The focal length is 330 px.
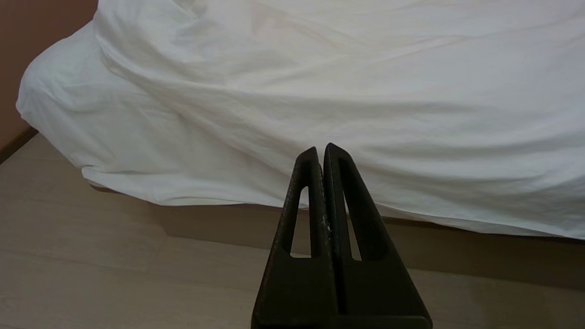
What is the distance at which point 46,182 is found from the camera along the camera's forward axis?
3.840 ft

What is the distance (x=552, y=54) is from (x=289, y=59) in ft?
1.178

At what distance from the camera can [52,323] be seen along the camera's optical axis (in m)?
0.836

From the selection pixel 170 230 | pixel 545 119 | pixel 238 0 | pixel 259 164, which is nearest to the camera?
pixel 545 119

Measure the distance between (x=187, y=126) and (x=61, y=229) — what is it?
73.8cm

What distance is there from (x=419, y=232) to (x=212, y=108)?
0.552 meters

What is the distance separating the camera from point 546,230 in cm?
47.0

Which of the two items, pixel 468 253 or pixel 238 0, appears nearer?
pixel 238 0

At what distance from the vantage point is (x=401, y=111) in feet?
1.415

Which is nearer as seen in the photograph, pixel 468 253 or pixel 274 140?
pixel 274 140

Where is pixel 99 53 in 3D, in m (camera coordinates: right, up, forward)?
(-0.362, 0.208, 0.621)

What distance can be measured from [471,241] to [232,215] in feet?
2.012

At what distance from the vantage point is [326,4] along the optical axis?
614 mm

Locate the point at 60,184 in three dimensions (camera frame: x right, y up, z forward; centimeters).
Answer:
(-81.4, -7.1, 115.3)

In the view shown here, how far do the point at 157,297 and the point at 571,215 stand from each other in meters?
0.891

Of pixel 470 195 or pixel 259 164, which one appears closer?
pixel 470 195

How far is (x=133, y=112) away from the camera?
0.622 metres

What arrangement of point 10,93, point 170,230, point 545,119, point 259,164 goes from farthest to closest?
point 10,93, point 170,230, point 259,164, point 545,119

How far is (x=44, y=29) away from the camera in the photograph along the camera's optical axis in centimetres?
144.7

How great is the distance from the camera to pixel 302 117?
1.510ft

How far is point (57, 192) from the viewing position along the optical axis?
1132mm

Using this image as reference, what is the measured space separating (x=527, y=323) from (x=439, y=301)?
192 millimetres

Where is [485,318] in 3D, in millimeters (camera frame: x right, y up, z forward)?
(452, -361, 758)
